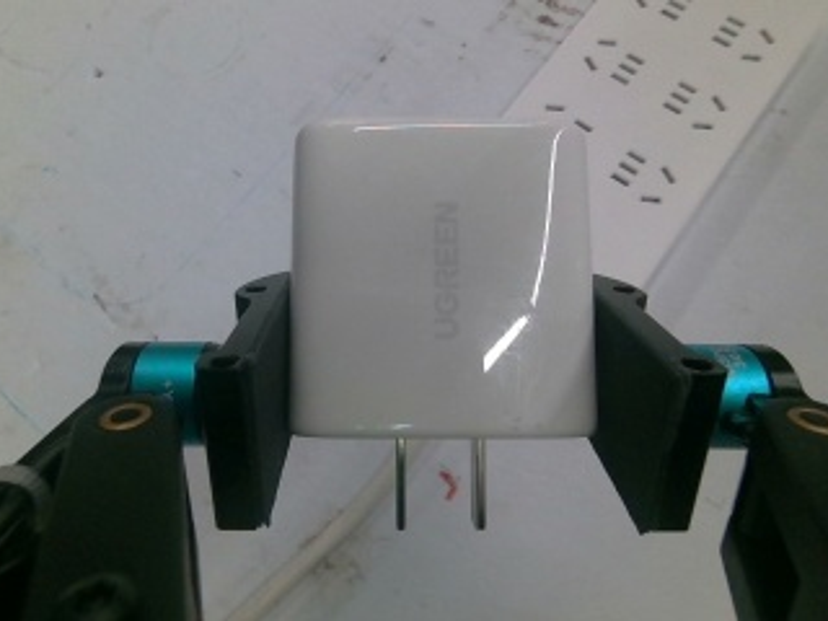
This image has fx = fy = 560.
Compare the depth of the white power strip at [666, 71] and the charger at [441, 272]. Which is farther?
Looks like the white power strip.
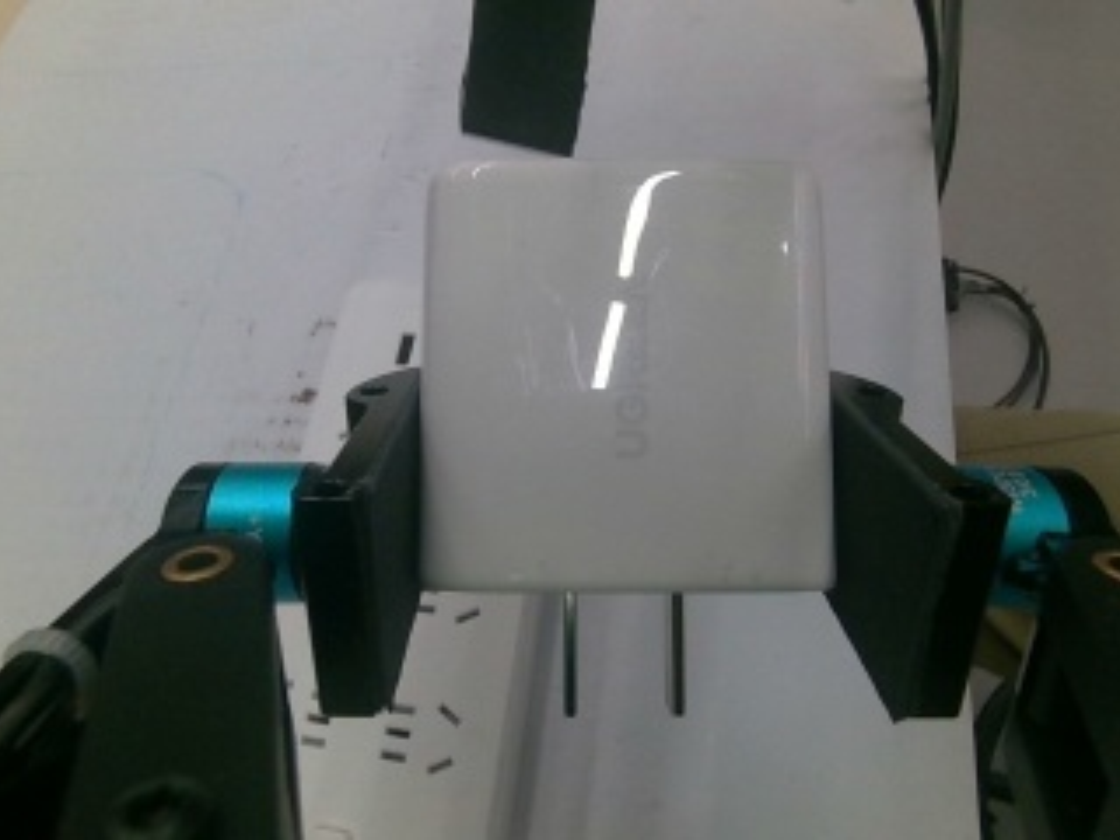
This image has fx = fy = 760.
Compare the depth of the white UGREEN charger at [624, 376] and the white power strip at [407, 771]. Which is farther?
Looks like the white power strip.
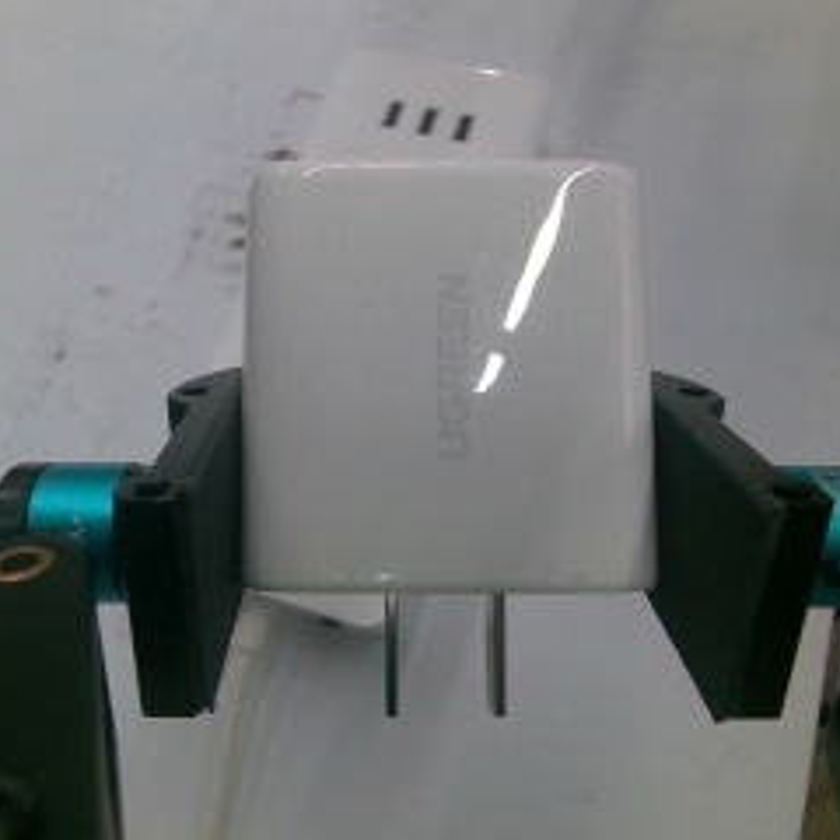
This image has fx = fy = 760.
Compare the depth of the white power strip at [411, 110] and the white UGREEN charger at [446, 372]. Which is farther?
Looks like the white power strip.
